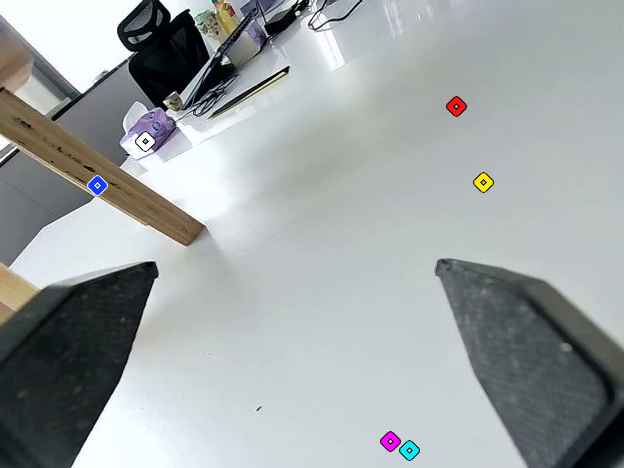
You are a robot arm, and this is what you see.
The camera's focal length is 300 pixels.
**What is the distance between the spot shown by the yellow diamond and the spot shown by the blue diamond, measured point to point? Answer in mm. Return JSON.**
{"estimate_mm": 329}

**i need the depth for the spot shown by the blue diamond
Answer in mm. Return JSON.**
{"estimate_mm": 283}

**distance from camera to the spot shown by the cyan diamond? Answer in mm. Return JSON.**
{"estimate_mm": 131}

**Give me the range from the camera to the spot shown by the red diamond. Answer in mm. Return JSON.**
{"estimate_mm": 263}

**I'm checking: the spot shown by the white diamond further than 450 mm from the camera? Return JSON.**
{"estimate": true}

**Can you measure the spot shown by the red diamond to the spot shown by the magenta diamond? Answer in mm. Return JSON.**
{"estimate_mm": 267}

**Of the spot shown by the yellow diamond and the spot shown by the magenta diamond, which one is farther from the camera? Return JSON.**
{"estimate": "spot shown by the yellow diamond"}

